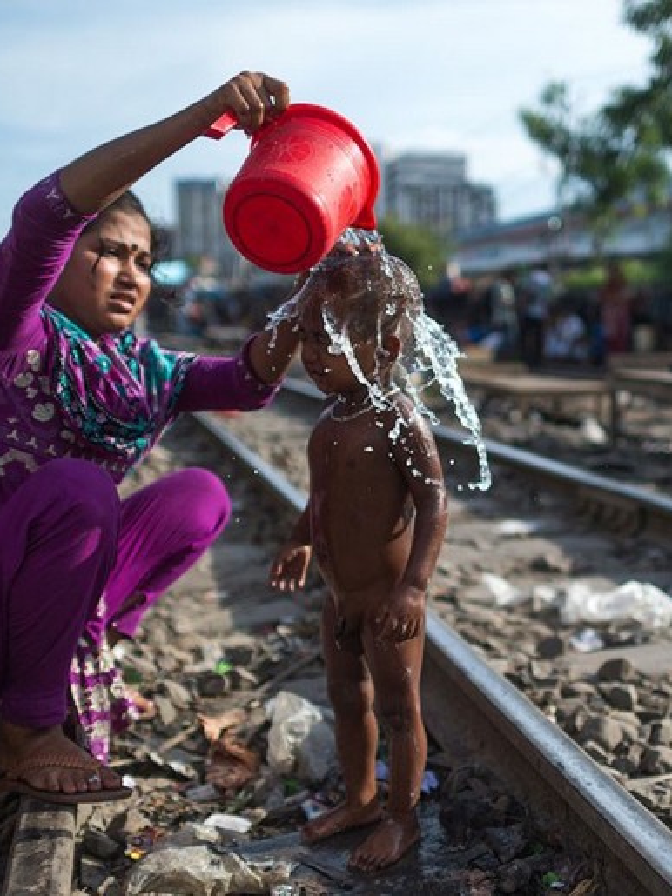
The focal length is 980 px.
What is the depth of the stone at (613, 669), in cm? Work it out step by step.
Edge pixels: (597, 670), (636, 670)
Real size ≈ 13.0 cm
Size in pixels = 636 - 597 = 39 px
Distance from the camera = focal length × real size / size in pixels = 980 × 13.0 / 39 = 326.7 cm
